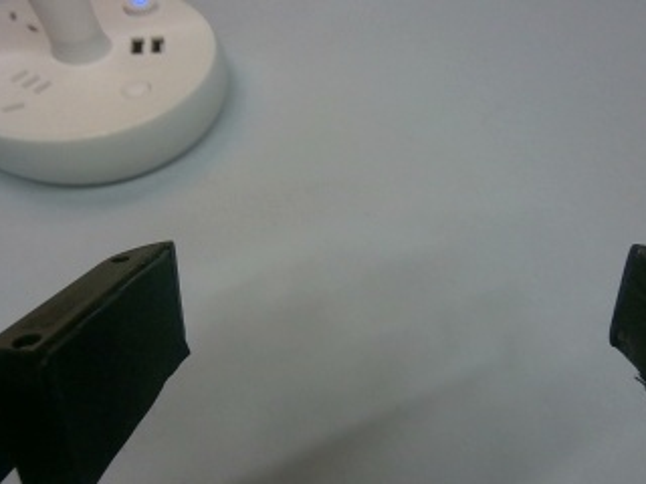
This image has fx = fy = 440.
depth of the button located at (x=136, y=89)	19 cm
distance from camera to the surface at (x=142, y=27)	21 cm
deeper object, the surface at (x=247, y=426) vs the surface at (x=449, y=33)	the surface at (x=449, y=33)
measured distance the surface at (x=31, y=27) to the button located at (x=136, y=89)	7 cm
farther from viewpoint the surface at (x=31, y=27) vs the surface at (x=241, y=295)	the surface at (x=31, y=27)
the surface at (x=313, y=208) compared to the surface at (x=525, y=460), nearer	the surface at (x=525, y=460)
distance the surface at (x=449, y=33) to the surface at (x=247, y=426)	25 cm
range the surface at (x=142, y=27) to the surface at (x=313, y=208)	12 cm
